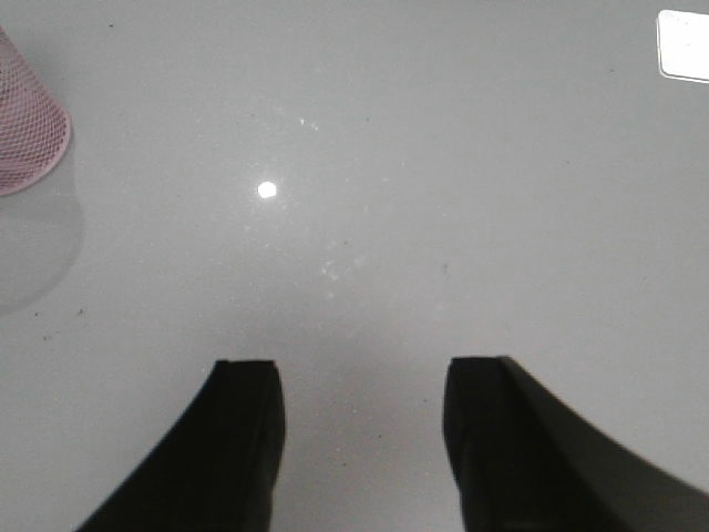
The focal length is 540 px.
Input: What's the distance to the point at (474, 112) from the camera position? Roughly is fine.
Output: about 0.35 m
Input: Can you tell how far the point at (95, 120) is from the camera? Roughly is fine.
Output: about 0.35 m
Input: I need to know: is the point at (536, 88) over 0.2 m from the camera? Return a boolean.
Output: true
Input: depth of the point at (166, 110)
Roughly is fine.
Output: about 0.36 m
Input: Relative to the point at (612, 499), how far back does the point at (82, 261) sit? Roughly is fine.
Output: about 0.24 m
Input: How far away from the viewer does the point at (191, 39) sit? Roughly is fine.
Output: about 0.38 m
